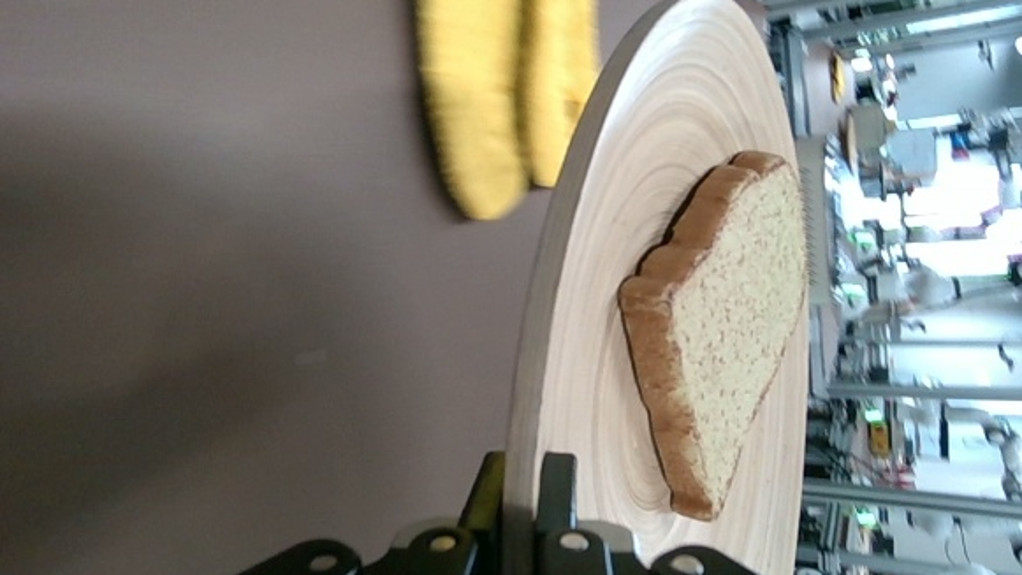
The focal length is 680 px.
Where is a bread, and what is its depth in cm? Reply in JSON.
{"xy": [713, 301], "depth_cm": 24.2}
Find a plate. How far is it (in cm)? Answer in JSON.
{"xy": [686, 95], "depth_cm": 23.6}
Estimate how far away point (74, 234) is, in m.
0.241
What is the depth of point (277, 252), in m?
0.321
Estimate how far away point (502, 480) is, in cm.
14.5
